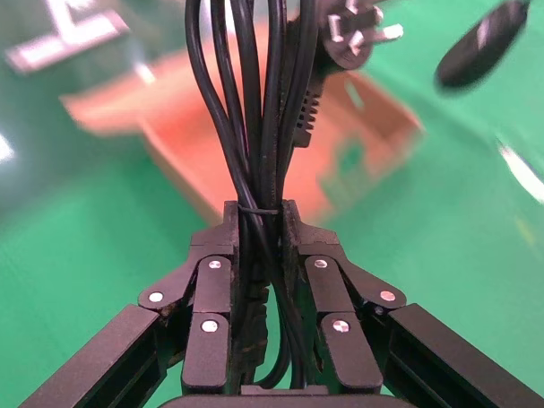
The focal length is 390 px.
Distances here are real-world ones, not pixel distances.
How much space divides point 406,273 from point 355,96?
20.9 cm

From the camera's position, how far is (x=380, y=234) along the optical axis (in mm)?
392

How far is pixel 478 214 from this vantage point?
16.21 inches

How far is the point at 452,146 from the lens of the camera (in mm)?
451

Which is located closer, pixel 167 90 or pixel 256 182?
pixel 256 182

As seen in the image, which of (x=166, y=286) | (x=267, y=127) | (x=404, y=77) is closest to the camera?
(x=166, y=286)

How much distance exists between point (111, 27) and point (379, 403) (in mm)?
1703

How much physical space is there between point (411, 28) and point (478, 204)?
0.27 metres

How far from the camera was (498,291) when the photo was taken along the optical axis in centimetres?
37.6

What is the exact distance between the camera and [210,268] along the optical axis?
114 mm

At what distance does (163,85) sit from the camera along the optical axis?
0.44 metres

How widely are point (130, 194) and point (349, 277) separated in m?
0.32

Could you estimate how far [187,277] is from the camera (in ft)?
0.37

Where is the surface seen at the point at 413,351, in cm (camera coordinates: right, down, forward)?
(3.4, 3.6, 9.7)

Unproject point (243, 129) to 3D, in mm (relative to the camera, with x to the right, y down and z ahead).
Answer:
(-11, -28, 146)

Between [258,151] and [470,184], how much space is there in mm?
355

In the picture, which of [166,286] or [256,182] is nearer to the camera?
[166,286]

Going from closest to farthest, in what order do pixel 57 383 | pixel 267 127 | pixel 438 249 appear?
pixel 57 383
pixel 267 127
pixel 438 249

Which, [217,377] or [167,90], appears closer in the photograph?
[217,377]

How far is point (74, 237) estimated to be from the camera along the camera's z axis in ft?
1.19

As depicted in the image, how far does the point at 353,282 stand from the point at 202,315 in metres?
0.04

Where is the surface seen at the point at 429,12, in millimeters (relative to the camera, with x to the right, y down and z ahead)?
(216, -265, 561)

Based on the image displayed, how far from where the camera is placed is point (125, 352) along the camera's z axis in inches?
3.38
